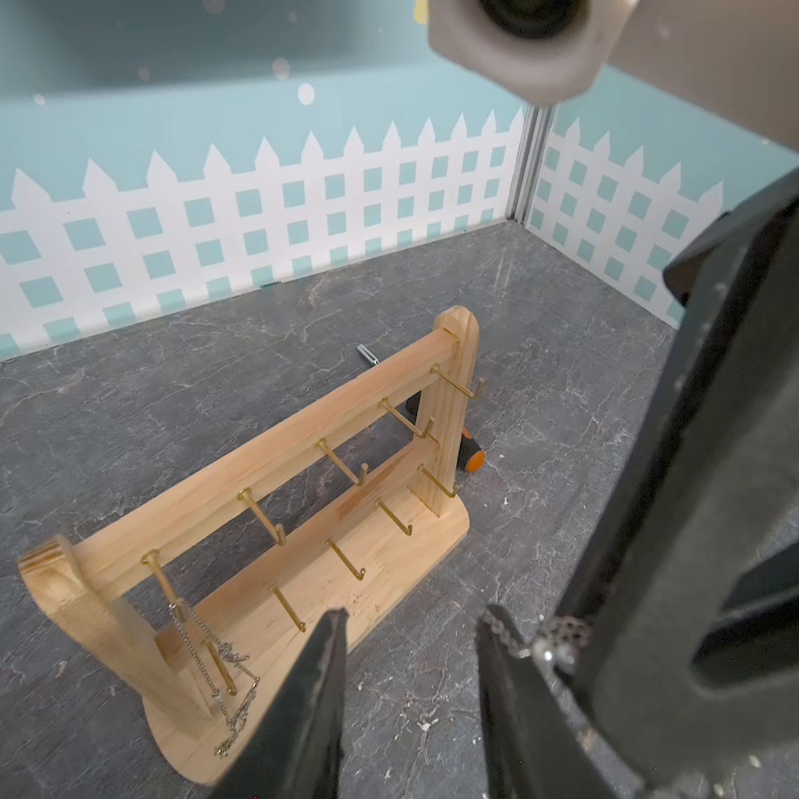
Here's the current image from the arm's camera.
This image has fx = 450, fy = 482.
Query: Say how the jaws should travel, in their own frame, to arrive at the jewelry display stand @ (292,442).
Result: 2.1 in to the left / 1.0 in down / 4.3 in forward
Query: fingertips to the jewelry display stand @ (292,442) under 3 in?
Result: no
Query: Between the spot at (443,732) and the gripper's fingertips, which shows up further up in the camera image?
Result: the gripper's fingertips
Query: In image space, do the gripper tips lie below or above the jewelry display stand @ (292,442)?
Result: below
